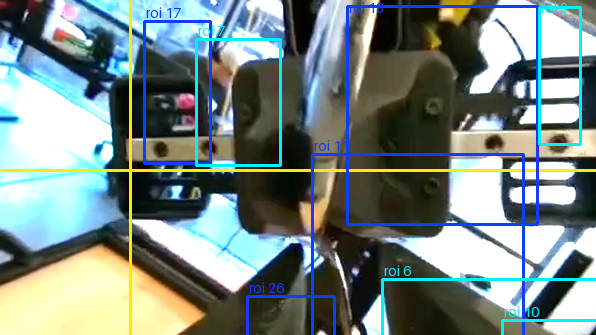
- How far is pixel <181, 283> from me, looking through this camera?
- Depth: 2.3 feet.
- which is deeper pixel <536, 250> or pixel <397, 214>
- Pixel <536, 250> is the more distant one.
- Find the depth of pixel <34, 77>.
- About 12.5 feet from the camera.
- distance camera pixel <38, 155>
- Around 9.0 feet.
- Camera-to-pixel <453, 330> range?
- Looks like 0.2 feet.
